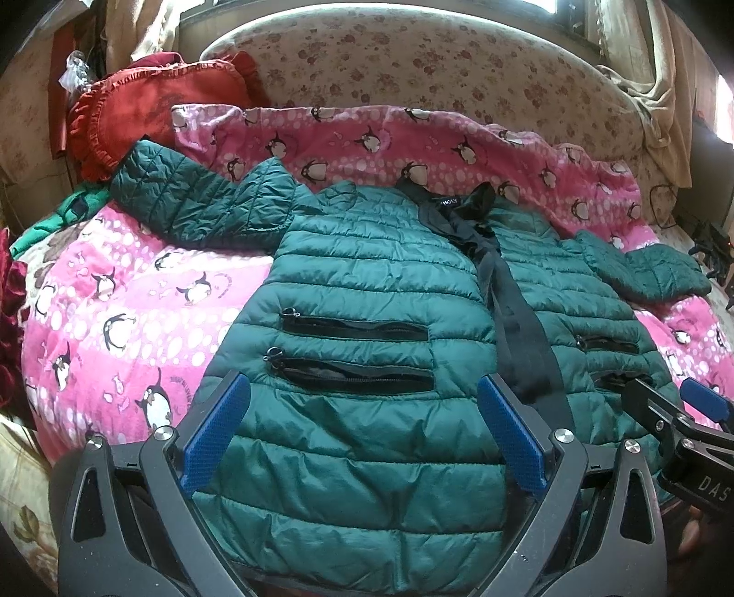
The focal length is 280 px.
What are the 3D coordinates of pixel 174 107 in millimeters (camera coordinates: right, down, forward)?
(-338, -344, 330)

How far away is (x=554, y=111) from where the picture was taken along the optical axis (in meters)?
0.427

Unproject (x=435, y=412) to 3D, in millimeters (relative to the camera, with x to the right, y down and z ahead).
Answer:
(42, 65, 154)

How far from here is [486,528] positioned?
0.361 feet

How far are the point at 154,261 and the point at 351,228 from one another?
0.299 m

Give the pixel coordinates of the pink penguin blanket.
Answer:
(115,322)

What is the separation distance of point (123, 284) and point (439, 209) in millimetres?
508

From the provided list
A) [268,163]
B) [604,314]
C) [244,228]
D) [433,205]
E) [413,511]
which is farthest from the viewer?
[433,205]

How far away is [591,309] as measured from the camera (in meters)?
0.238

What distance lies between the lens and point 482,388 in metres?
0.107

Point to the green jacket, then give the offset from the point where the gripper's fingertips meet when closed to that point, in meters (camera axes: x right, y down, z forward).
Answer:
(367, 285), offset (0.004, -0.049, 0.119)

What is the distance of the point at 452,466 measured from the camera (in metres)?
0.134

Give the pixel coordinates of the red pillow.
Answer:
[129,110]

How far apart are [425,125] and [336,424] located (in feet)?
1.677

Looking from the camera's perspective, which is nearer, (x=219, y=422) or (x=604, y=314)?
(x=219, y=422)

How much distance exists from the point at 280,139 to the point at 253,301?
0.399 metres

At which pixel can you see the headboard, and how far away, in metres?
[413,60], 0.426 metres

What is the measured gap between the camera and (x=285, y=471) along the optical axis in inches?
5.48

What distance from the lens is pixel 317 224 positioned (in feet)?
1.056

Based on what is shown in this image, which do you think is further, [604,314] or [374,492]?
[604,314]

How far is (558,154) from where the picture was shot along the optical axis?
1.452 feet
